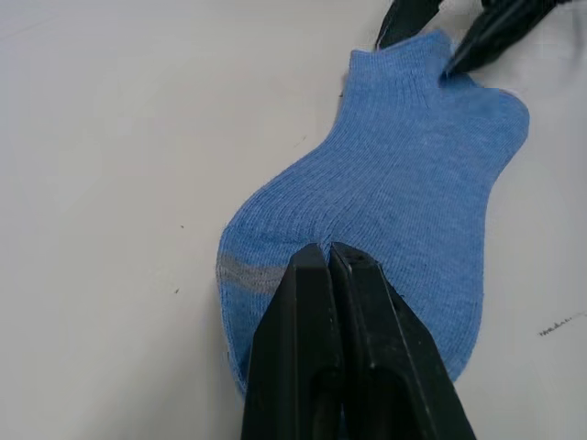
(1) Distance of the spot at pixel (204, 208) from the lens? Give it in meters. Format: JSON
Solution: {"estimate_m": 0.144}
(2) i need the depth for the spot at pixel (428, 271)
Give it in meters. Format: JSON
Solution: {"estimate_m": 0.114}
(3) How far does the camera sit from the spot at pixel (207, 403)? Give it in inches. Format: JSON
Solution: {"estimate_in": 4.1}
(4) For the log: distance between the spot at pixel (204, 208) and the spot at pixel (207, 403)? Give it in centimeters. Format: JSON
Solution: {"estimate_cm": 7.0}
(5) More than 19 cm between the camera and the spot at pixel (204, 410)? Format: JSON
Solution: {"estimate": false}
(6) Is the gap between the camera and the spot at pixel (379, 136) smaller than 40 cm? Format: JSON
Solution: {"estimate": true}
